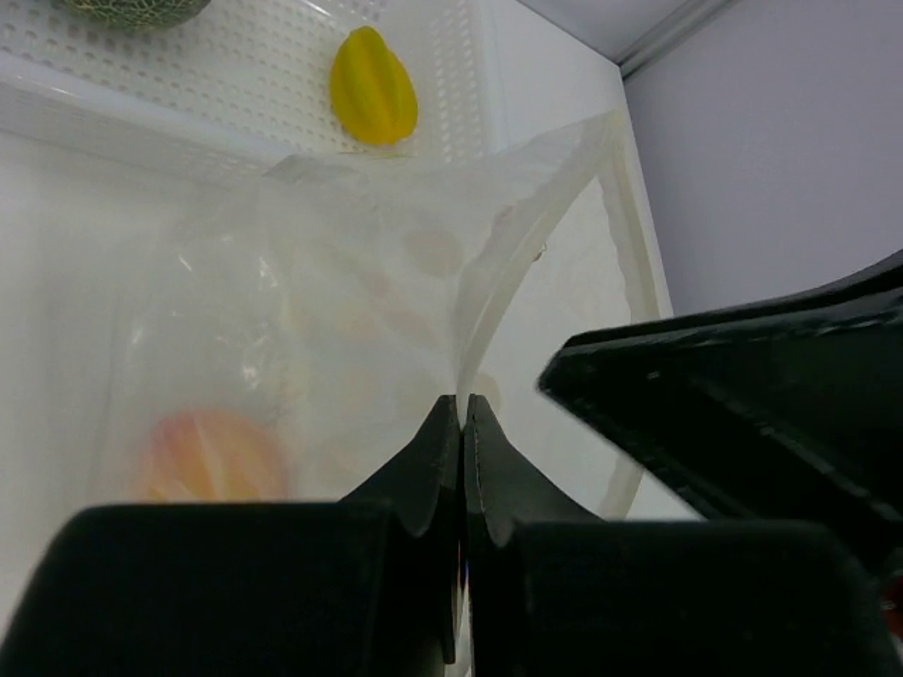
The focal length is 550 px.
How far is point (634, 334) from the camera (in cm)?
13.3
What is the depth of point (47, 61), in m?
0.318
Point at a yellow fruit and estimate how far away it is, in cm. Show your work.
Position in the image: (371, 90)
Edge pixels: (345, 41), (395, 141)
Size in pixels = sqrt((395 - 345)^2 + (141 - 41)^2) = 112 px
True size ≈ 8.2 cm
Distance from the camera = focal length * true size / size in pixels = 550 * 8.2 / 112 = 40.3 cm
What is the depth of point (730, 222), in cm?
67.8
